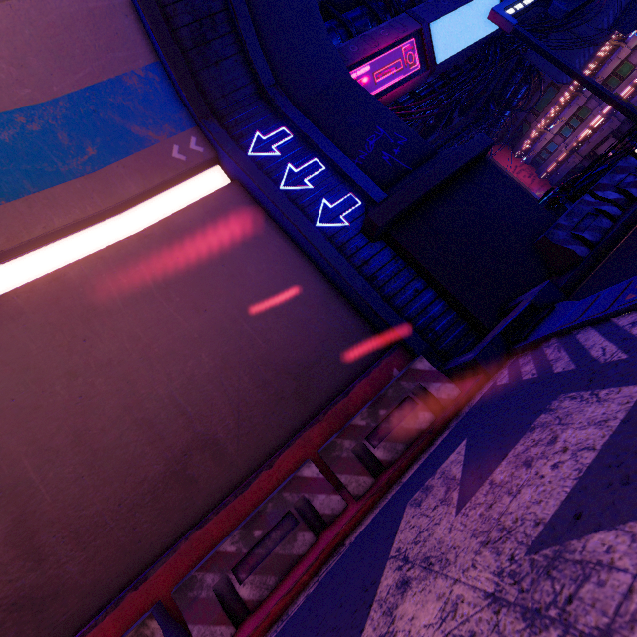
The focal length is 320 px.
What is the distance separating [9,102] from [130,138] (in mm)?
2217

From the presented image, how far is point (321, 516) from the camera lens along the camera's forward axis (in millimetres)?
4801

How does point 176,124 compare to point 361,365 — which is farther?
point 176,124

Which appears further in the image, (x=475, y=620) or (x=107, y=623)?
(x=107, y=623)

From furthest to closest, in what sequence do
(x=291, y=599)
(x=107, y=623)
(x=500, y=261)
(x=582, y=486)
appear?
(x=500, y=261) > (x=107, y=623) > (x=291, y=599) > (x=582, y=486)

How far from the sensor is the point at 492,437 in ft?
12.1

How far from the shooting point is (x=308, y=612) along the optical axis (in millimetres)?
3469

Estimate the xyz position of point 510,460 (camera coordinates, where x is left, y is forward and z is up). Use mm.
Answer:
(-1836, 3053, -1359)

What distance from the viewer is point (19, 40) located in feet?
20.9

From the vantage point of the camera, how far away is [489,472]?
3.14 m

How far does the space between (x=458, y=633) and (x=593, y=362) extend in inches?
115

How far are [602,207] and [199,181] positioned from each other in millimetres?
10369

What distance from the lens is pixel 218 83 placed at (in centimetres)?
858

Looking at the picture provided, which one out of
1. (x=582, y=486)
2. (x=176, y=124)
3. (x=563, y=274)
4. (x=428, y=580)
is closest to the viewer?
(x=582, y=486)

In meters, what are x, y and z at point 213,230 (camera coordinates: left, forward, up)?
(2.76, 8.36, 2.31)

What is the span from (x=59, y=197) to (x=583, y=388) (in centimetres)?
1030

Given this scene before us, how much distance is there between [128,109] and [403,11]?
1154cm

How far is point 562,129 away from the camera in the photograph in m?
41.2

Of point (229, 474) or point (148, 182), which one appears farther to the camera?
point (148, 182)

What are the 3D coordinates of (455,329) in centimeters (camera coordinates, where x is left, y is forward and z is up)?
(-320, 745, -27)

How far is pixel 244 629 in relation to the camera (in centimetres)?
395

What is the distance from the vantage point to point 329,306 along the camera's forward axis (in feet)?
26.2

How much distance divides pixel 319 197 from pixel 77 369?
22.3 feet
